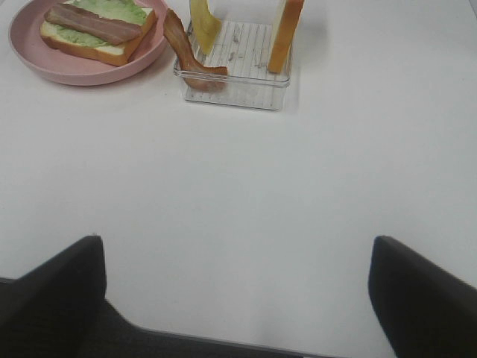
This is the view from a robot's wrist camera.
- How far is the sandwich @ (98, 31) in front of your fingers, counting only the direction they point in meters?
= 0.399
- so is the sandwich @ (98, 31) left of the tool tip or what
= yes
